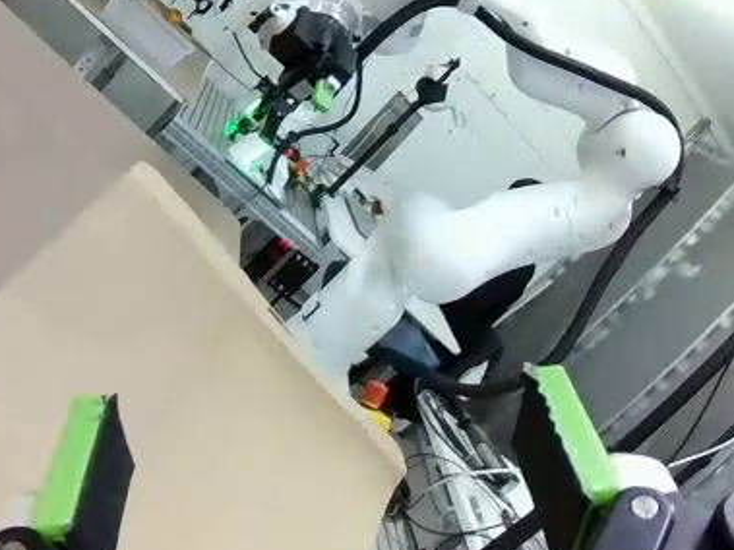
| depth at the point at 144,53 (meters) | 1.8 |
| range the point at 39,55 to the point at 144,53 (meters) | 1.0 |
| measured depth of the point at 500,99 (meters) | 3.1 |
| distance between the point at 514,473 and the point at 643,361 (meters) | 2.6 |
